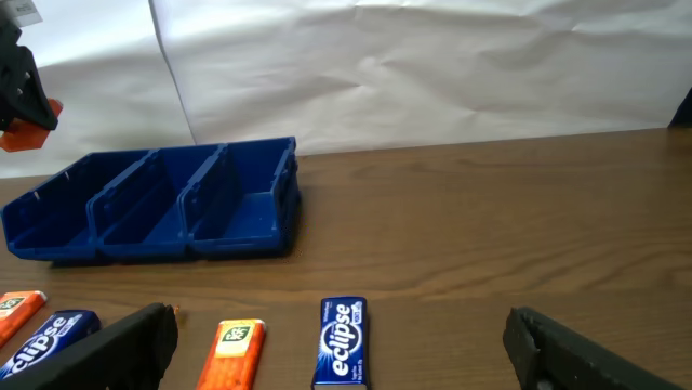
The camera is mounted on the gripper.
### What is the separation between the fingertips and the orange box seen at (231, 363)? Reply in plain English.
The distance from the fingertips to the orange box seen at (231, 363) is 208 mm.

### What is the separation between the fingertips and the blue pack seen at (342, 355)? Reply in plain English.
The distance from the fingertips to the blue pack seen at (342, 355) is 175 mm.

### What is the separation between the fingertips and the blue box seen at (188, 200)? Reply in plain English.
The distance from the fingertips to the blue box seen at (188, 200) is 321 mm.

